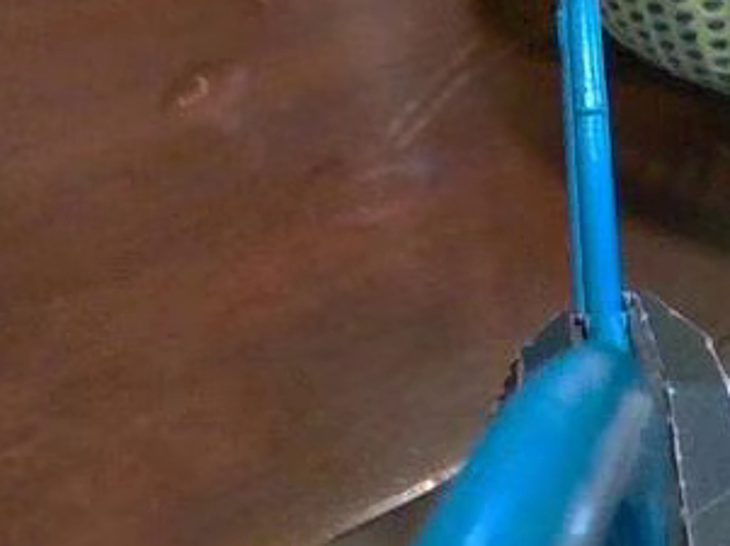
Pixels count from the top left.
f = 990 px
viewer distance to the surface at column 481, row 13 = 363mm
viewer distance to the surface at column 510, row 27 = 353mm
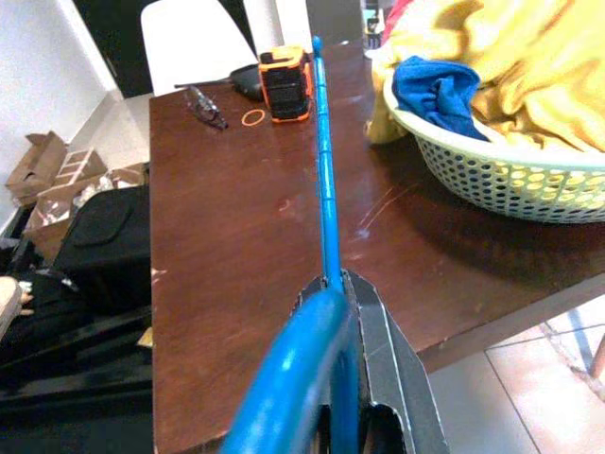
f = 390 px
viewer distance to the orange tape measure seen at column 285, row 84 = 491mm
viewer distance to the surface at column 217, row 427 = 229mm
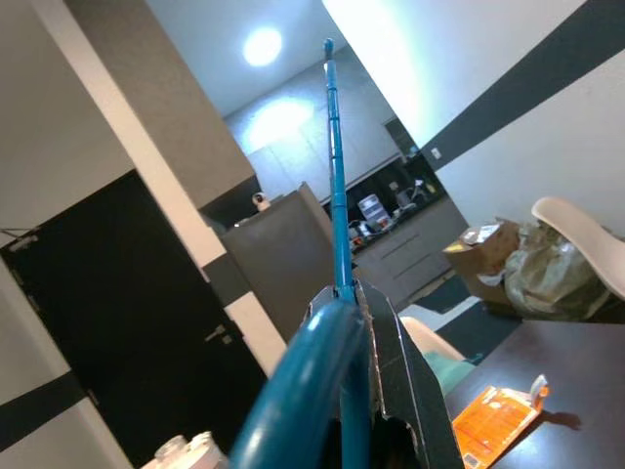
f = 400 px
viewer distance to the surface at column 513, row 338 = 699mm
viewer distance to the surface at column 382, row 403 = 68mm
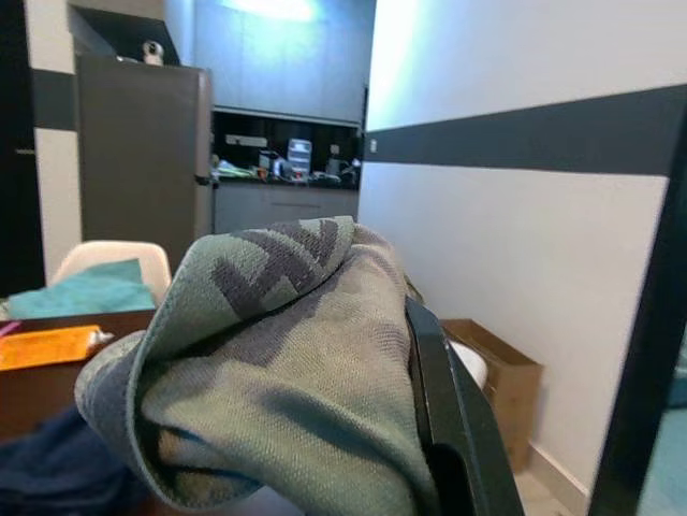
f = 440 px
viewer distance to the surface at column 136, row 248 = 1103mm
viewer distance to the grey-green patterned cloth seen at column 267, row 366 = 74mm
